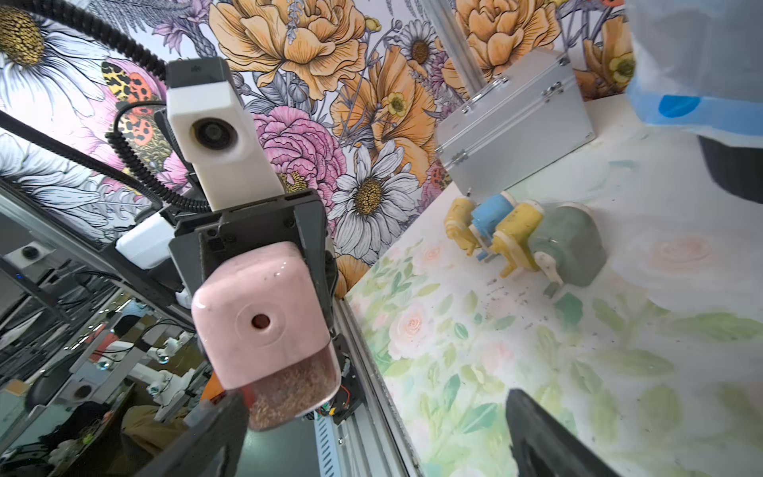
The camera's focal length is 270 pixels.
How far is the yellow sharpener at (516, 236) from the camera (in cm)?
38.3
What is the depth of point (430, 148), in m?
0.81
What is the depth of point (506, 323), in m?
0.38
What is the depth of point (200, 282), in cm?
15.1
